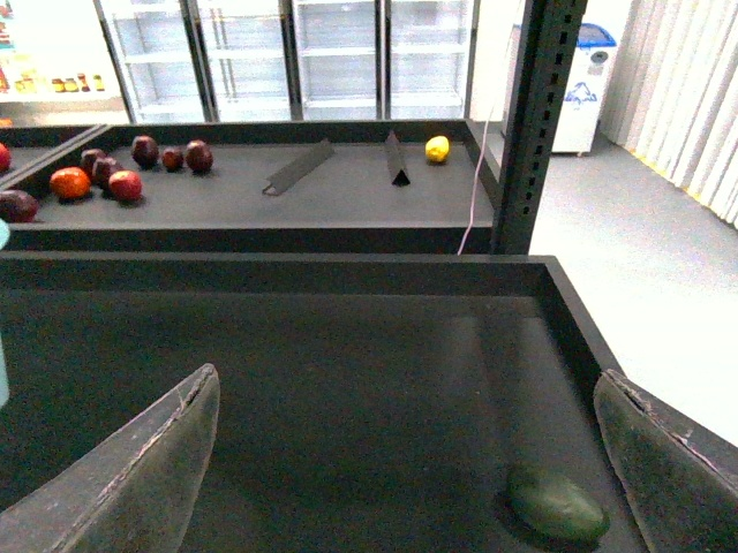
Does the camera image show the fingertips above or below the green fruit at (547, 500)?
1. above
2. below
1
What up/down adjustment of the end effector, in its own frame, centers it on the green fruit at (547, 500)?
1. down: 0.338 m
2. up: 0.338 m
1
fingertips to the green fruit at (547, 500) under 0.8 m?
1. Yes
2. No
1
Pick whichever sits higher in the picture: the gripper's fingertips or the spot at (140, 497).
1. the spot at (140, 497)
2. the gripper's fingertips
2
